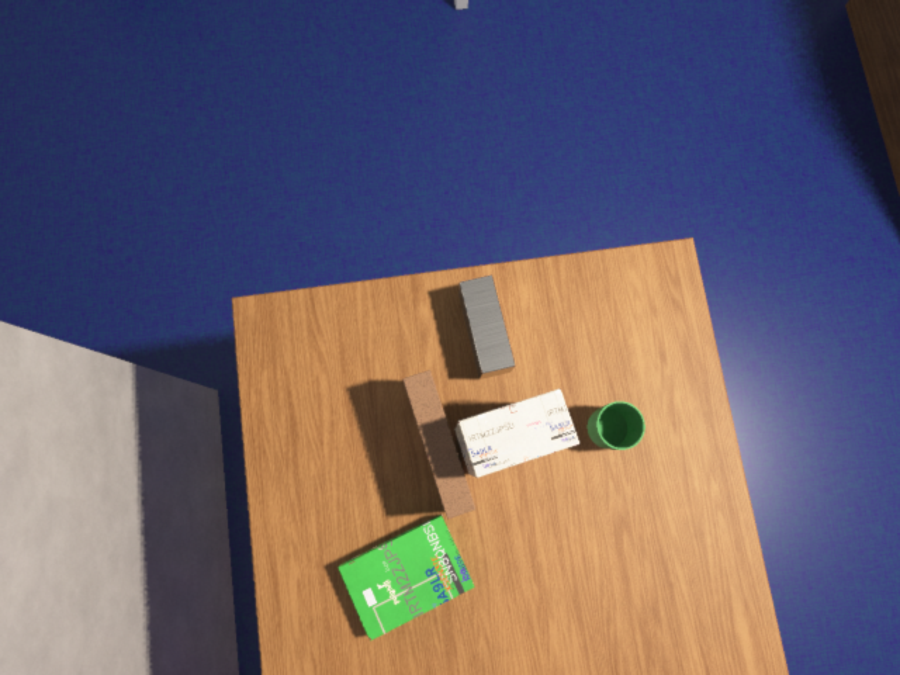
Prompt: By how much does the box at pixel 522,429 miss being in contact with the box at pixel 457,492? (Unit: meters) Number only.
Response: 0.008

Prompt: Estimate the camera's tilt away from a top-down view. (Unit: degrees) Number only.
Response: 11

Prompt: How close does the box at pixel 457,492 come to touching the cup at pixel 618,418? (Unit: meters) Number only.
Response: 0.156

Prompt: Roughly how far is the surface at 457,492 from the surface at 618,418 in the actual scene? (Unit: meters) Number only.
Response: 0.231

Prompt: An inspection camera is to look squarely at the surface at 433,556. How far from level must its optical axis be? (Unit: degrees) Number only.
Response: 90

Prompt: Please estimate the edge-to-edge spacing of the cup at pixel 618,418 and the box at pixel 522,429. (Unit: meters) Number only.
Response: 0.044

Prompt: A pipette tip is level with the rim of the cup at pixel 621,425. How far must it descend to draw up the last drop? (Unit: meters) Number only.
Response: 0.055

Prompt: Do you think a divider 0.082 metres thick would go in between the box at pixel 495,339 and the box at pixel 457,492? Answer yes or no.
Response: No.

